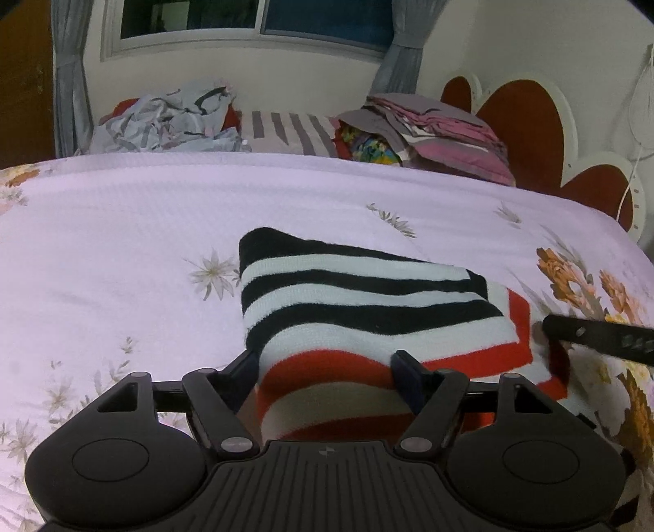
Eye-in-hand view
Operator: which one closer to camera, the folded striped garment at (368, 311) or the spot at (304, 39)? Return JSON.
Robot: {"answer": "folded striped garment at (368, 311)"}
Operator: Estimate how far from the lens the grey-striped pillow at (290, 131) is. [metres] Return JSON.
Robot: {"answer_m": 1.255}
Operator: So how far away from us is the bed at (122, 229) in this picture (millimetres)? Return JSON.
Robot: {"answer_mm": 232}
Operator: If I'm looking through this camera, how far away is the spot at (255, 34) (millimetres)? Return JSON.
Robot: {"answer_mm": 1166}
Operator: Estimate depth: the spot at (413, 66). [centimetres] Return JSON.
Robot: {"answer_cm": 136.8}
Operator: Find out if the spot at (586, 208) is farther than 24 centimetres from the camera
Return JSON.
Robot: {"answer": true}
